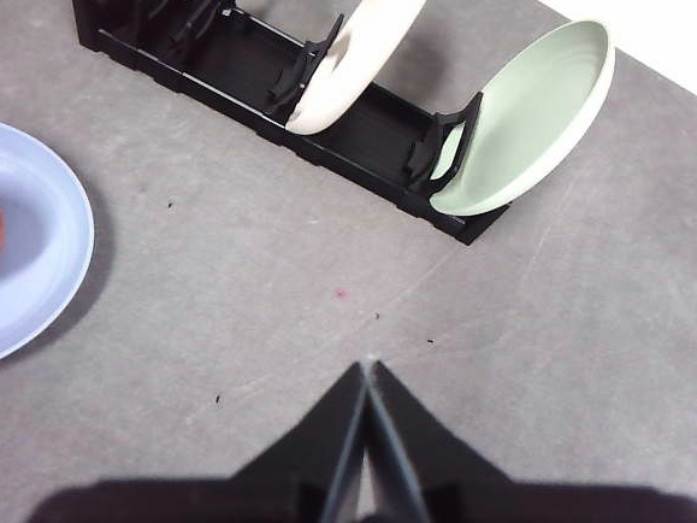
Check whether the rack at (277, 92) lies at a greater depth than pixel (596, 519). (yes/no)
Yes
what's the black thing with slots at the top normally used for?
holding dishes upright
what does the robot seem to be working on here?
it looks like it's handling dishes, probably putting them in or taking them out of the rack.
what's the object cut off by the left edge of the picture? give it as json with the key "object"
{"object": "light blue plate"}
